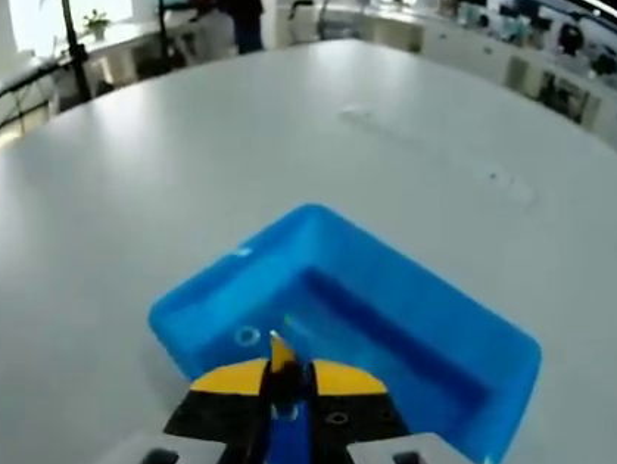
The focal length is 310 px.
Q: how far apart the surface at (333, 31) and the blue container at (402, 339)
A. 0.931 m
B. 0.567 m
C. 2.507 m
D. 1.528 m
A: C
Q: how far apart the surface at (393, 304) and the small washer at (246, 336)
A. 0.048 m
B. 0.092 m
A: B
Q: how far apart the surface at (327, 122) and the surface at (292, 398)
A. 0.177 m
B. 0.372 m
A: B
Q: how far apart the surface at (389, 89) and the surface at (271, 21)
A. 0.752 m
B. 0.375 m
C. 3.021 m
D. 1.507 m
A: C
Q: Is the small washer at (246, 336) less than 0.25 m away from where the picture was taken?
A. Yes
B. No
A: A
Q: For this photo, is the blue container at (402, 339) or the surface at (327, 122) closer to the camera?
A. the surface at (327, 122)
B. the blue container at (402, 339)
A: B
